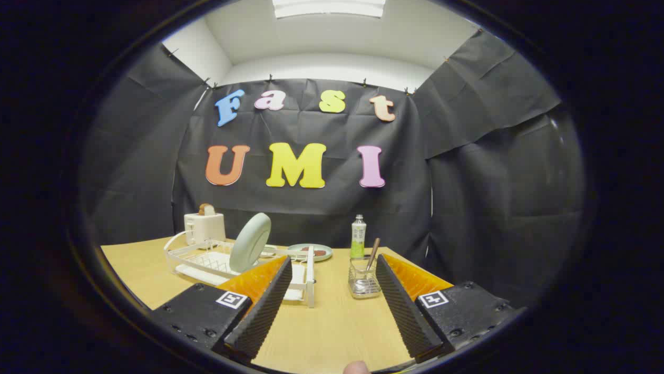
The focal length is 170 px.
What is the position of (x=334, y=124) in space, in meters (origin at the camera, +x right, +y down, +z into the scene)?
(0.018, -0.482, 1.068)

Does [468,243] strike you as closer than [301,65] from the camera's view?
Yes

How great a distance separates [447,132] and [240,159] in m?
1.298

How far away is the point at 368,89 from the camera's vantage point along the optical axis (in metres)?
1.155

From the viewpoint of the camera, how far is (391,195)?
3.319 ft

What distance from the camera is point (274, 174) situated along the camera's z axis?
0.964m

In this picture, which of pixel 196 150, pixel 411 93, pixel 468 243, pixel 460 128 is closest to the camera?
pixel 468 243

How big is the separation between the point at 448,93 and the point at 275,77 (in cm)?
142.0

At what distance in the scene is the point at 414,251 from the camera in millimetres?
939

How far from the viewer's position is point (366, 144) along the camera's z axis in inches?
41.70

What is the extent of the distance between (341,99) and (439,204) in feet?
3.534

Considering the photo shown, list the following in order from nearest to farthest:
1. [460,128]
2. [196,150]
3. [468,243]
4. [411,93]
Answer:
[468,243] < [460,128] < [196,150] < [411,93]

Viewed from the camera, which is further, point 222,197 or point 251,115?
point 251,115

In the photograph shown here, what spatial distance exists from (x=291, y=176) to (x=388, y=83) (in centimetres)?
129.7

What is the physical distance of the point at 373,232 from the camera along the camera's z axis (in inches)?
37.84

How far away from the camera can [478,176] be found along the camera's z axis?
59.6 centimetres

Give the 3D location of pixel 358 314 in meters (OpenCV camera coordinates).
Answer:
(0.050, 0.282, 0.234)

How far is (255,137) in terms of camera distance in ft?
3.181

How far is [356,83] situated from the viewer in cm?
115.1

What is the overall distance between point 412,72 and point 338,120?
1180 millimetres

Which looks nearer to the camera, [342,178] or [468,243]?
[468,243]

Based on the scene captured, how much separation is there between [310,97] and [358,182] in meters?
0.782

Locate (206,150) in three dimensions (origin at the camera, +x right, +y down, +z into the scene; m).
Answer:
(-0.850, -0.291, 0.885)
